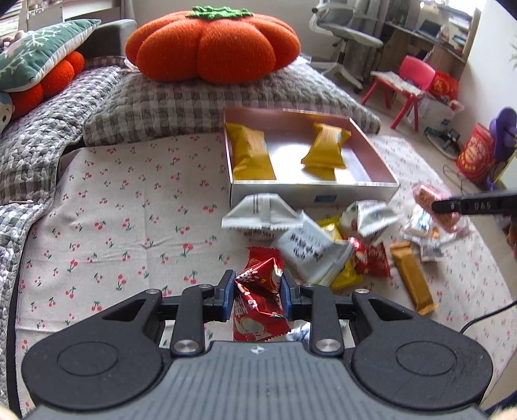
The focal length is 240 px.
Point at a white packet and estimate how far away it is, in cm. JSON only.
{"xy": [262, 216], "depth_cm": 23.7}
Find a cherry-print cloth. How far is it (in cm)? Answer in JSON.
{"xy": [133, 220], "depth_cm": 27.8}
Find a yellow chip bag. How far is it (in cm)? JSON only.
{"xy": [323, 153], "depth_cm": 35.5}
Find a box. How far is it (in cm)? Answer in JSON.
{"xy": [290, 134], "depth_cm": 42.7}
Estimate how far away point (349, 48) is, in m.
1.54
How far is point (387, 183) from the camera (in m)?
0.31
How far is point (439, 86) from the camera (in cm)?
106.5
